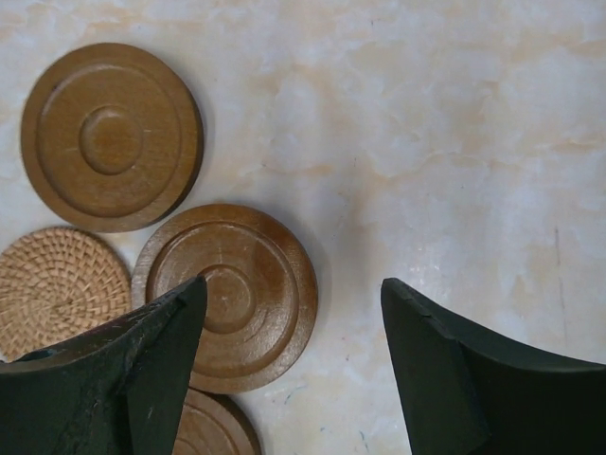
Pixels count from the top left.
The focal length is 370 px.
Prompt: How much farther from the camera is pixel <202, 205> than pixel <80, 411>, in centimetres? Use a full sentence.
Response: With pixel <80, 411> set to zero depth, pixel <202, 205> sits at 16.0 cm.

Prompt: Give the 3D distance separating the dark coaster at pixel <228, 285> and the bench at pixel <473, 142>. [centimetres] Use a full sentence.
Response: From the dark coaster at pixel <228, 285> to the bench at pixel <473, 142> it is 16.0 cm.

Prompt: Work out how far pixel <462, 274> is from pixel <155, 241>. [centimetres] Use a full sentence.
Response: The distance separating pixel <462, 274> and pixel <155, 241> is roughly 17.8 cm.

Prompt: Guess how far the dark coaster at pixel <228, 285> is from the lens. [centimetres] Use a full sentence.
Response: The depth at the dark coaster at pixel <228, 285> is 21.4 cm.

Prompt: Is the bench at pixel <473, 142> less than 38 cm out from the lens? Reply YES or NO.
Response: YES

Prompt: How much distance separates the camera from pixel <26, 148>, in centimetres? Use a full sentence.
Response: From the lens, pixel <26, 148> is about 21.7 cm away.

